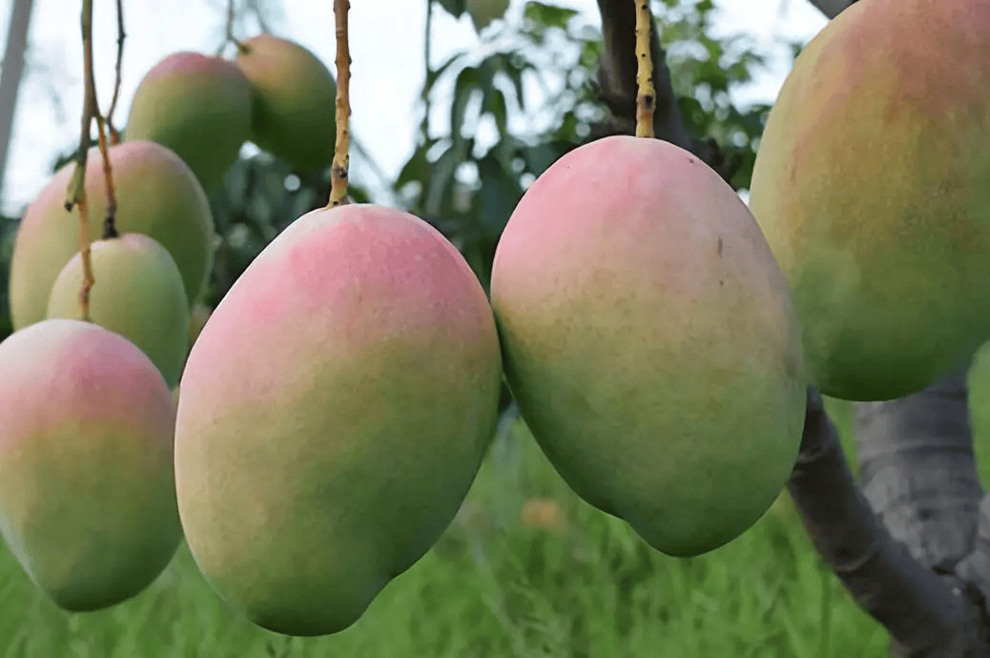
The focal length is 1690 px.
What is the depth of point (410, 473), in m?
0.47
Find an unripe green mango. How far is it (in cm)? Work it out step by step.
Location: (333, 416)
Edges: (261, 624), (404, 214)
Apparent span = sqrt((404 - 261)^2 + (624 - 214)^2) = 434 px
Actual span ≈ 12.2 cm
Distance from the camera = focal length * actual span / apparent span = 1690 * 12.2 / 434 = 47.5 cm
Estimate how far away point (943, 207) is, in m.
0.49
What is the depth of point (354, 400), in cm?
46.5
